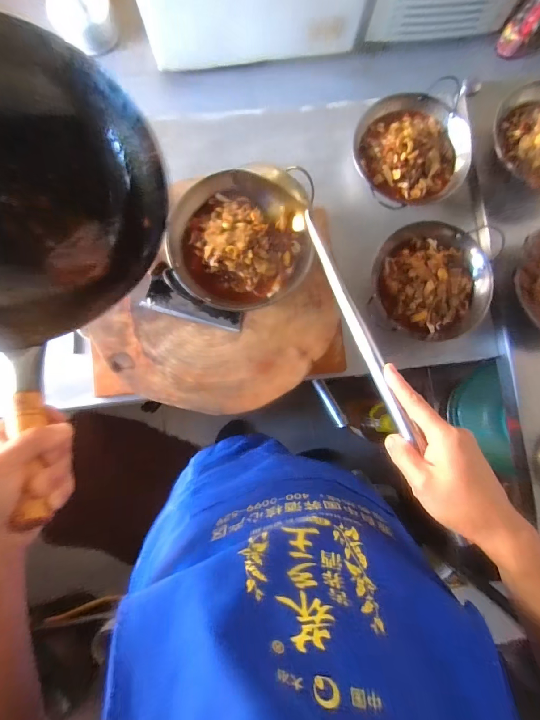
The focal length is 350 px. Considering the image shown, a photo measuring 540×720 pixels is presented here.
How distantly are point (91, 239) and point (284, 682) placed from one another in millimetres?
504

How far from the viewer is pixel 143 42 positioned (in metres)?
1.423

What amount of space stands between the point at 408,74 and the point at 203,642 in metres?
2.035

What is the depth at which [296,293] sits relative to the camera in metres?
0.615

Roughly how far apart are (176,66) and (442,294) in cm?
152.8

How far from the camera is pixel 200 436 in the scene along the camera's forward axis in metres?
1.409

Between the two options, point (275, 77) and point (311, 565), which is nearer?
point (311, 565)

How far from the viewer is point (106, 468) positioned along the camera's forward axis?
124.5 cm

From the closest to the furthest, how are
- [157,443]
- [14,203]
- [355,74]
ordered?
[14,203]
[157,443]
[355,74]

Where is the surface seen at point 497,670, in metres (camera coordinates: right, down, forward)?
(0.145, 0.198, 0.226)

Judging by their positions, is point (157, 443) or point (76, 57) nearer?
point (76, 57)

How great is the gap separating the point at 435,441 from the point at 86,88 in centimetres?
56.4

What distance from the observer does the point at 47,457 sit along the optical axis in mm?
324

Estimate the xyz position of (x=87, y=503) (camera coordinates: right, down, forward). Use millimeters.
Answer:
(-619, 486, 1201)

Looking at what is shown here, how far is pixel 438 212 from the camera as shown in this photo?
75.8 centimetres

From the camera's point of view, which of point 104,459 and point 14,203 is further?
point 104,459

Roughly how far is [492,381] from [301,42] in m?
1.474

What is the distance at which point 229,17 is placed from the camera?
135.5 centimetres

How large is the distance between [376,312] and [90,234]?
492mm

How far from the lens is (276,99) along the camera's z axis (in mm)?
1611

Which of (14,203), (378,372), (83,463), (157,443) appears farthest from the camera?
(157,443)

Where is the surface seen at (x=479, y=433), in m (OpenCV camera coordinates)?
(0.491, 0.172, 0.829)

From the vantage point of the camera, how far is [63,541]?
114.2 centimetres
